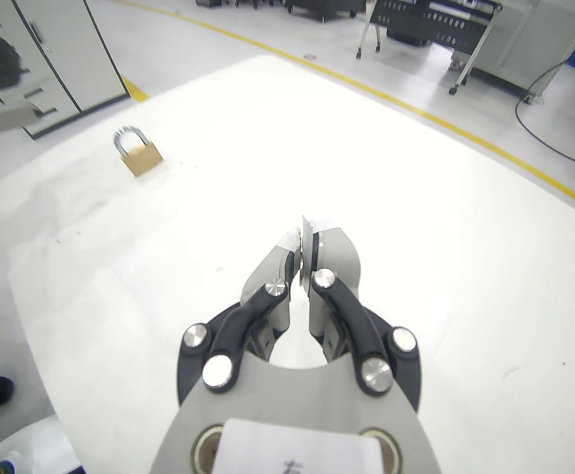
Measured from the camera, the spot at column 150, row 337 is 7.5 inches away.
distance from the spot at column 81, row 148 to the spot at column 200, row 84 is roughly 9.9 inches
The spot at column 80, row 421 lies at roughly 6.1 inches from the camera.
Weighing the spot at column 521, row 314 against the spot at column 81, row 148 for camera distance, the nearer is the spot at column 521, row 314.
